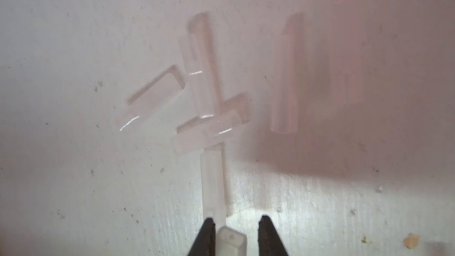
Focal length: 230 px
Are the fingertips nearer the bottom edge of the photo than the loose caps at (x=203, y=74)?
Yes.

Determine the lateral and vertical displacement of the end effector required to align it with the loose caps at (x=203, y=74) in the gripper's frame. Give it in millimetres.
Move 20 millimetres left and 45 millimetres up.

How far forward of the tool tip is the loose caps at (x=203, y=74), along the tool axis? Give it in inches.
Still 2.1 inches.

